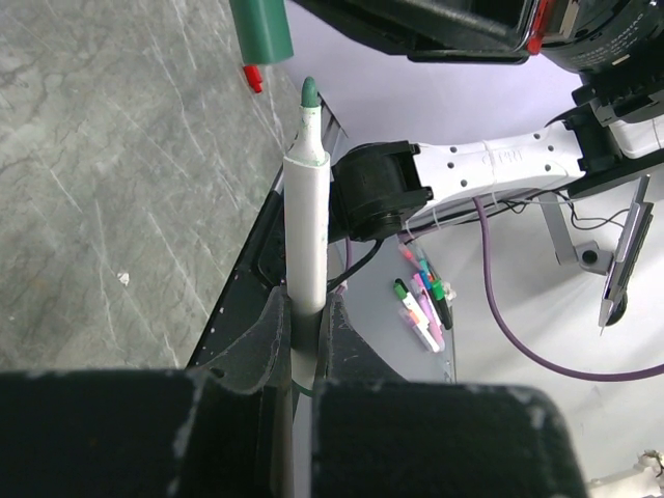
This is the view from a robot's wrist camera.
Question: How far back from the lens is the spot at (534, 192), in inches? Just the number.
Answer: 26.3

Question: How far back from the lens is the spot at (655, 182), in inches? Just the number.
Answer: 29.9

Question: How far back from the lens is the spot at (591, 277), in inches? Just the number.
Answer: 37.4

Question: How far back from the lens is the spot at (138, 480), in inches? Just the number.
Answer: 1.1

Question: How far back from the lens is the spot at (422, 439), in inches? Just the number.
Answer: 1.2

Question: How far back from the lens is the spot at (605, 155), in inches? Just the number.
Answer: 16.3

